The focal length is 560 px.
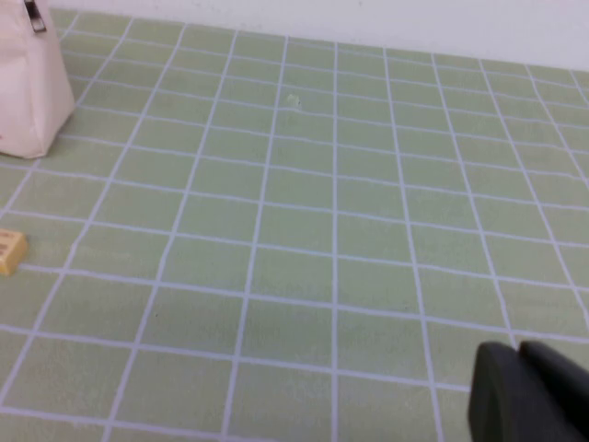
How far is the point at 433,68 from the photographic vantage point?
18.97 inches

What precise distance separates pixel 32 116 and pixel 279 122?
156 mm

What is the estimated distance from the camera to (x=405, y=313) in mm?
284

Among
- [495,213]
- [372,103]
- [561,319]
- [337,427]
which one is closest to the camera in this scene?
[337,427]

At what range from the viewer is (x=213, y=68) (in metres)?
0.43

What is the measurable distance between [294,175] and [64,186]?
13.3 cm

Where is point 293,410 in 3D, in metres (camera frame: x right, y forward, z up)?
(0.000, 0.237, -0.075)

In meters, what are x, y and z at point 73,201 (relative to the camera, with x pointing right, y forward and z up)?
(-0.119, 0.305, 0.017)

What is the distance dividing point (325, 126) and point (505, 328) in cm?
18.5

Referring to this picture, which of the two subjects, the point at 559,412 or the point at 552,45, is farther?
the point at 552,45

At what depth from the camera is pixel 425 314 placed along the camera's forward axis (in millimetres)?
286

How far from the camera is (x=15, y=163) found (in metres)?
0.32

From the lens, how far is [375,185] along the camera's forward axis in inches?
13.98

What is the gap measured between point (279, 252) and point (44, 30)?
0.18m

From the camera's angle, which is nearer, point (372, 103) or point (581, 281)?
point (581, 281)

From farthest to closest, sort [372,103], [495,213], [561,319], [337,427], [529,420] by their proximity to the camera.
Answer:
1. [372,103]
2. [495,213]
3. [561,319]
4. [337,427]
5. [529,420]

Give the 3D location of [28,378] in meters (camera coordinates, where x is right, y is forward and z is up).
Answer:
(-0.108, 0.229, -0.059)

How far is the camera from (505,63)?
50.8cm

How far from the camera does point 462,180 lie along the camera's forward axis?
1.221 ft

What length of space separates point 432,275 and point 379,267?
29 millimetres

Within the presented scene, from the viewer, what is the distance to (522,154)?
406mm

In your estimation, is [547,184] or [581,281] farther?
[547,184]

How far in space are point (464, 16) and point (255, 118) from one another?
0.750ft
